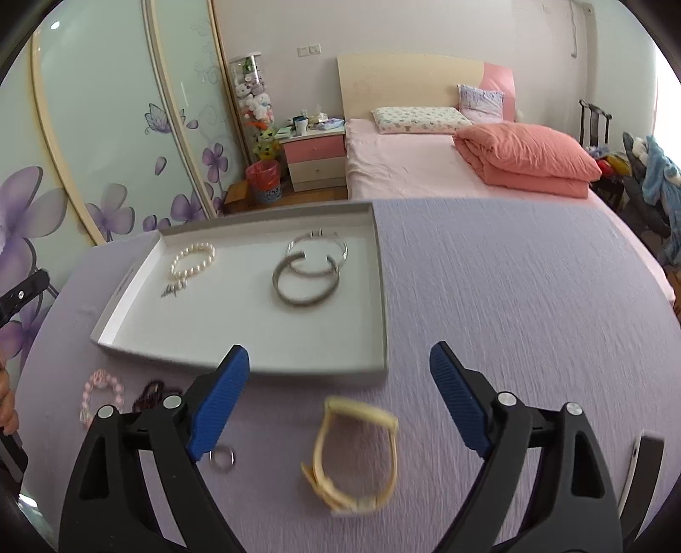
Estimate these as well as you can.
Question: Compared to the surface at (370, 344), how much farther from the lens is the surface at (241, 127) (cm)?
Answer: Relative to the camera, the surface at (241, 127) is deeper than the surface at (370, 344) by 162.4 cm.

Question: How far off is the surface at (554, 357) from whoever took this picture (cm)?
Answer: The surface at (554, 357) sits 16.6 cm from the camera.

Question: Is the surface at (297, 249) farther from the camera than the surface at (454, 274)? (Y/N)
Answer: Y.

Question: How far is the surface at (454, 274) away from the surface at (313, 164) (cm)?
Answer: The vector from the surface at (454, 274) to the surface at (313, 164) has a length of 178.5 cm.

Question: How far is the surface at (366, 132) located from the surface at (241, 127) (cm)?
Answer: The actual distance between the surface at (366, 132) and the surface at (241, 127) is close to 107.8 cm.

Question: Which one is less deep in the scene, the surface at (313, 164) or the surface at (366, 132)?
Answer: When the surface at (313, 164) and the surface at (366, 132) are compared by distance to the camera, the closer is the surface at (366, 132).

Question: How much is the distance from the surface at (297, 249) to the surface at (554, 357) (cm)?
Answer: The real-world distance between the surface at (297, 249) and the surface at (554, 357) is approximately 29.3 cm.

